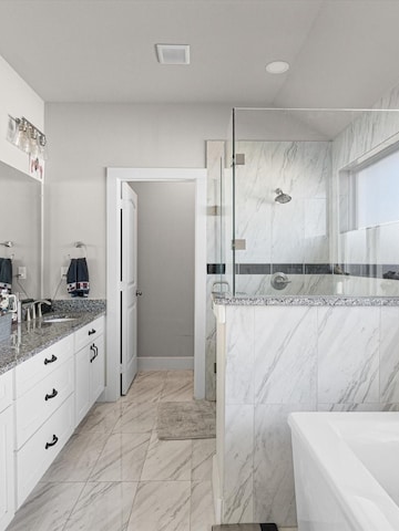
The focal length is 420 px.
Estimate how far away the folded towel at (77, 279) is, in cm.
364.1
